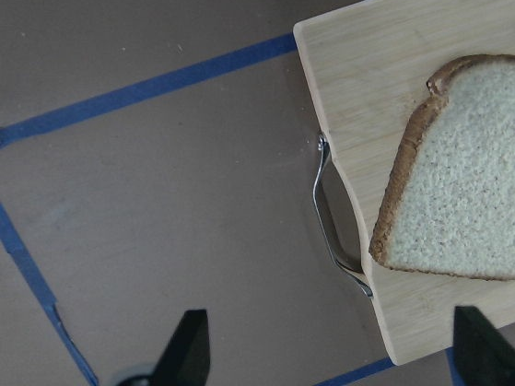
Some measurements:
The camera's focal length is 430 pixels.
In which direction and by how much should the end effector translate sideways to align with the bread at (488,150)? Right by 9.6 cm
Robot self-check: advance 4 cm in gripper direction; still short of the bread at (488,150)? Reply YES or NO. YES
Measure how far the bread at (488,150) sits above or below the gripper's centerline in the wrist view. Up by 5.6 cm
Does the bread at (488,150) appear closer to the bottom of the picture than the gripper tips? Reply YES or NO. NO
